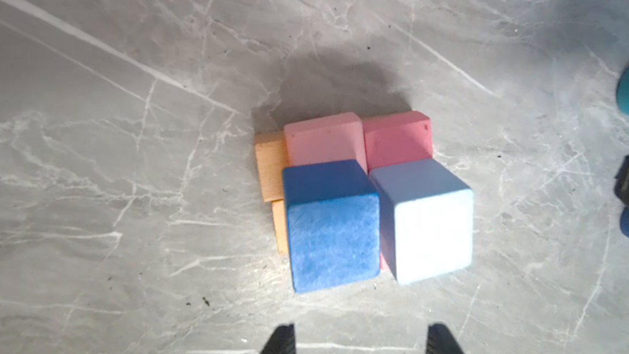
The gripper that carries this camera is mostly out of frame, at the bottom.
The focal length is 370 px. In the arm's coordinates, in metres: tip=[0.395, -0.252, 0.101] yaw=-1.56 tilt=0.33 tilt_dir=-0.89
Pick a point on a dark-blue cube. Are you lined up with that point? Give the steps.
Dark-blue cube: pixel (332, 246)
Spot straight below the gripper: (334, 276)
Gap right in the picture ~ 0.000 m
Gap up in the picture ~ 0.010 m
Picture right, in the arm's axes = (cos(yaw), sin(yaw)) = (cos(-1.56), sin(-1.56)) = (0.011, -1.000)
Picture up, in the arm's axes = (-sin(yaw), cos(yaw)) = (1.000, 0.011)
Move = gap right * picture right + gap up * picture up = 0.000 * (0.011, -1.000) + 0.010 * (1.000, 0.011) = (0.010, 0.000) m
Target = tip + move = (0.395, -0.252) + (0.010, 0.000) = (0.405, -0.252) m
Distance to move = sqrt(0.010**2 + 0.000**2) = 0.010 m
Lined up (within 0.02 m)? 0.010 < 0.02, so yes
